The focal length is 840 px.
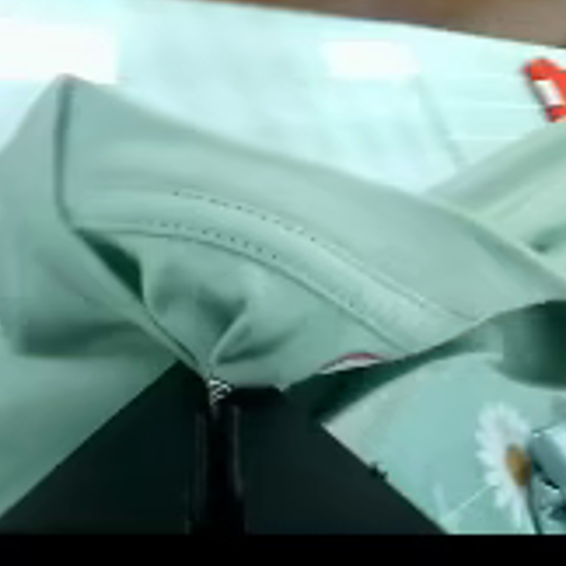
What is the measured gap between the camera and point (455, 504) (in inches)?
26.86

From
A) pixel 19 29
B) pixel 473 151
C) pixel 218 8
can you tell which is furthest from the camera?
pixel 473 151

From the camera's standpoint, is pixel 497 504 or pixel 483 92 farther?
pixel 483 92

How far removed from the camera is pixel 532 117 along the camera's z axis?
1.149 m

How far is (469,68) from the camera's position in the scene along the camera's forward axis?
1.075m

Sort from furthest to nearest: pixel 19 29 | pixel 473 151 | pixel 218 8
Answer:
pixel 473 151 > pixel 218 8 > pixel 19 29

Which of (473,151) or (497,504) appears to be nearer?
(497,504)

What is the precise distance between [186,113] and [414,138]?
0.322 metres

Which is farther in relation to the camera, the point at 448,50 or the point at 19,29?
the point at 448,50

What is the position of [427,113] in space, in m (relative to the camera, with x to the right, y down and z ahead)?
(0.162, -0.190, 0.946)

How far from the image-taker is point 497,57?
3.786 feet

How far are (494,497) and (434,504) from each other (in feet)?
0.258

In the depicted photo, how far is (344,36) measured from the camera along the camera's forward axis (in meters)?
0.891

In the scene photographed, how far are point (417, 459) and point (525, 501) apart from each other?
0.452 ft

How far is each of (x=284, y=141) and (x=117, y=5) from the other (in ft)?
0.606

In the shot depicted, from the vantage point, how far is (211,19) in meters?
0.738

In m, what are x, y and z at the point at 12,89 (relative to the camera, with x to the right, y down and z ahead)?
(-0.181, -0.130, 0.548)

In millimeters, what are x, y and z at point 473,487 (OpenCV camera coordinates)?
(156, 168, 707)

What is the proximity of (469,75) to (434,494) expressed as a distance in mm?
595

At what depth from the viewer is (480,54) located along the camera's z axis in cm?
111.9

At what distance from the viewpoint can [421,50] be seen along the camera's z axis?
100.1 centimetres

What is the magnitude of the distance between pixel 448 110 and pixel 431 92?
31mm

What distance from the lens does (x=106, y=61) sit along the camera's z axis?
622 mm
